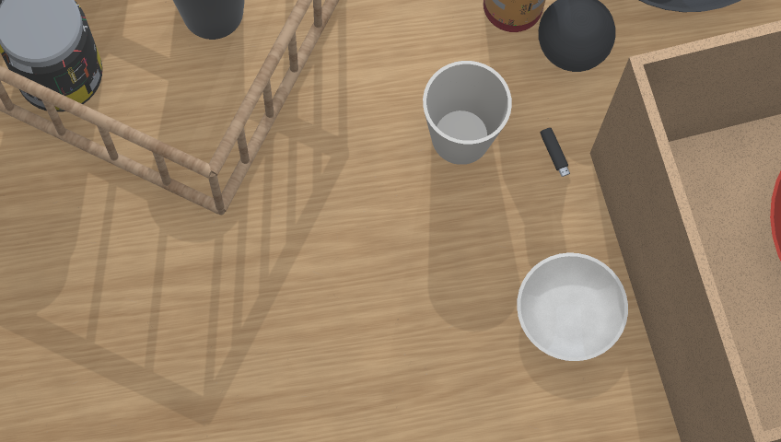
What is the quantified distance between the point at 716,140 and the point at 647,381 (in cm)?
22.3

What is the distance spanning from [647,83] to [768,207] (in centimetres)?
25.9

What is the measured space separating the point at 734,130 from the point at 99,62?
55.2cm

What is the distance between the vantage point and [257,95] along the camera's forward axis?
1.39m

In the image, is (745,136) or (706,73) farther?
(745,136)

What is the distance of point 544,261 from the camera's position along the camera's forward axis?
1.45 metres

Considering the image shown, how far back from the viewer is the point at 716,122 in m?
1.48

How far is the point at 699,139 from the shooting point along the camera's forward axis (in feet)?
4.91

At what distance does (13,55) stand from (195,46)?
18.5cm

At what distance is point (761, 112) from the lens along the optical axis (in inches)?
58.48

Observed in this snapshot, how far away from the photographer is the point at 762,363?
1441mm

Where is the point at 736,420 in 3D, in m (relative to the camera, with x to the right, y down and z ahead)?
(0.248, 0.143, 1.237)

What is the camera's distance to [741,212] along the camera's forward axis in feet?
4.85

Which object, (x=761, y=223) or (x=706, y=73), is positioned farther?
(x=761, y=223)

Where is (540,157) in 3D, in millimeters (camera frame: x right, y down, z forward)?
(129, -55, 1492)

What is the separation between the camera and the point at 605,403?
4.695 ft

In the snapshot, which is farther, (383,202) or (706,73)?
(383,202)
